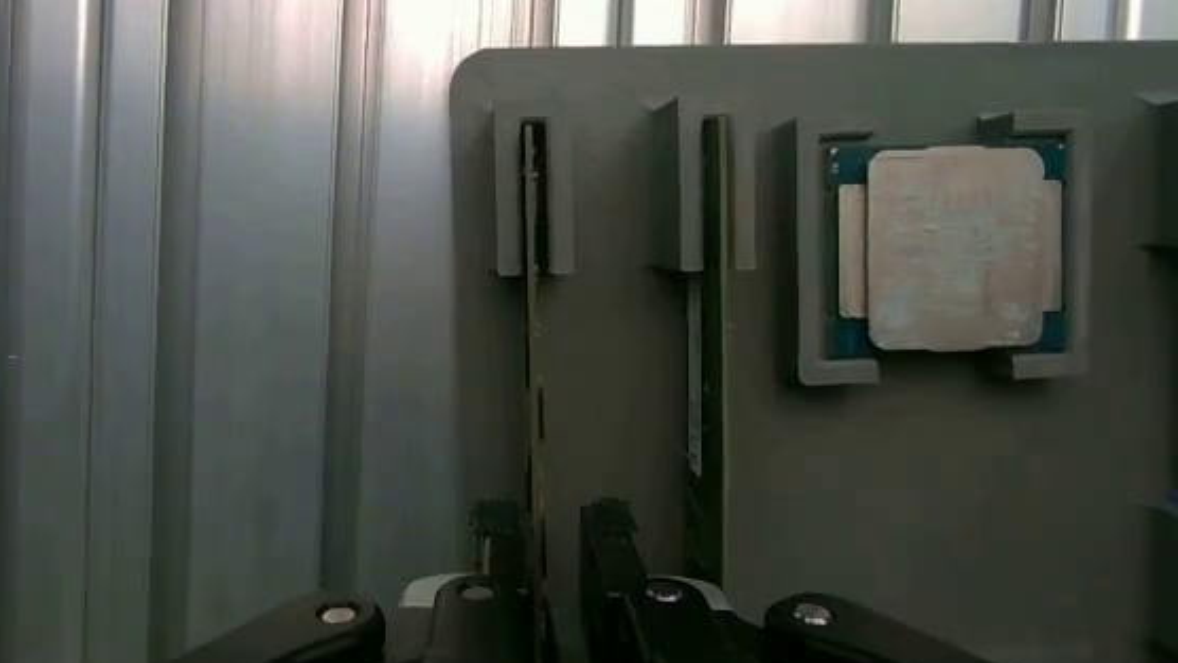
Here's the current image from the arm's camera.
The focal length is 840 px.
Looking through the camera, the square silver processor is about 17.6 cm away.
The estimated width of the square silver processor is 4.3 cm.
